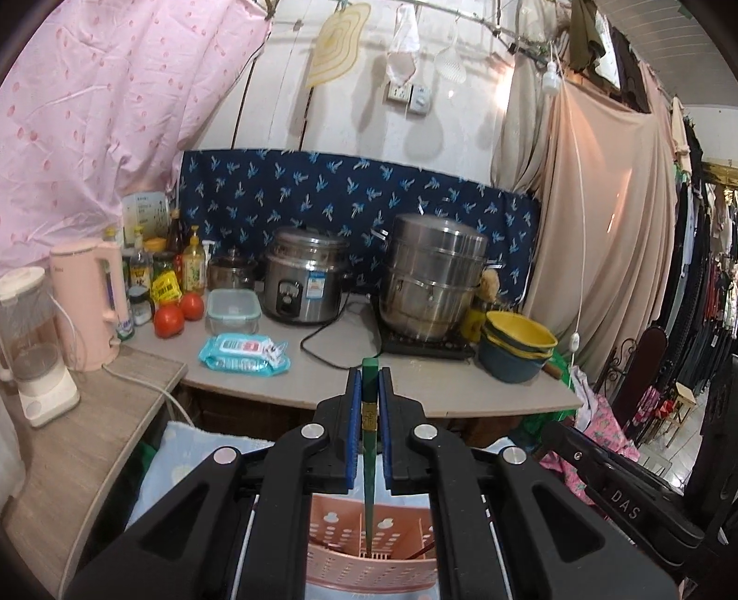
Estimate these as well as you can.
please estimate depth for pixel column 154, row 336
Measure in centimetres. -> 57.5 centimetres
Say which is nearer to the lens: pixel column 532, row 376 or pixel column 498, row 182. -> pixel column 532, row 376
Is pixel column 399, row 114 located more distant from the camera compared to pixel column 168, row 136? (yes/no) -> yes
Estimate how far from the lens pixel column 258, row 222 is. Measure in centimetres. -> 98.8 centimetres
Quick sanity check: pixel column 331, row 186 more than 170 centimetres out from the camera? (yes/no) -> no
